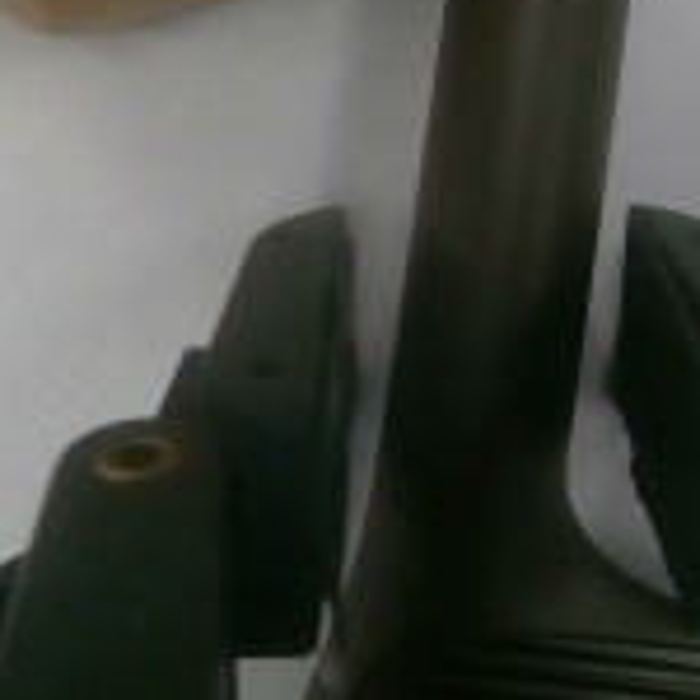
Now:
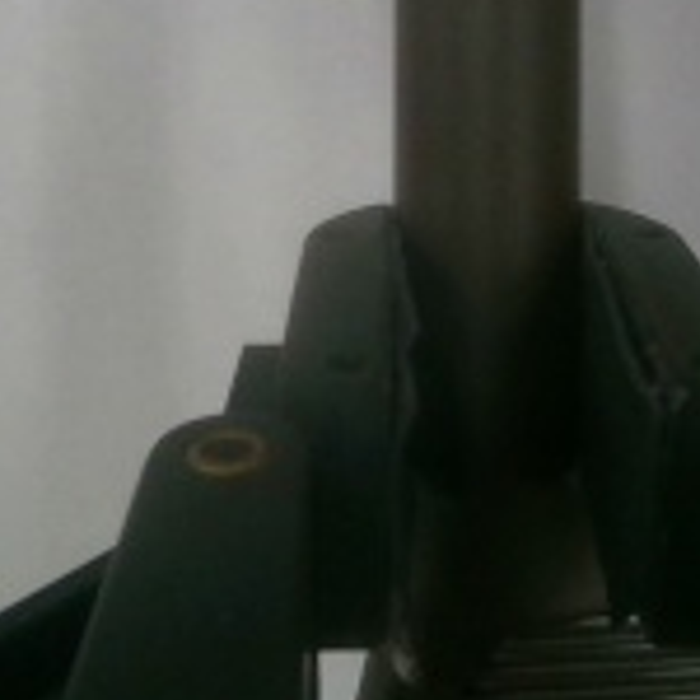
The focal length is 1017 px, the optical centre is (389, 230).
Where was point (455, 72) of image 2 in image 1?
moved
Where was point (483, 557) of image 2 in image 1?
moved
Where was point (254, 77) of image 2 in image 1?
out of view
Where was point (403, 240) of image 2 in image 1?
on the gripper
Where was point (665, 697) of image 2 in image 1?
on the gripper
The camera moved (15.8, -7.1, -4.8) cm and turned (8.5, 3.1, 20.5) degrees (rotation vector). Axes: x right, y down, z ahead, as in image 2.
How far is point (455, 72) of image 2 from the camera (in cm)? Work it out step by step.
Same point in image 1: it moved, so can't triangulate
Depth by eye ≈ 8.1 cm
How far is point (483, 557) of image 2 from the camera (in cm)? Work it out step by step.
Same point in image 1: it moved, so can't triangulate
Depth by eye ≈ 8.3 cm
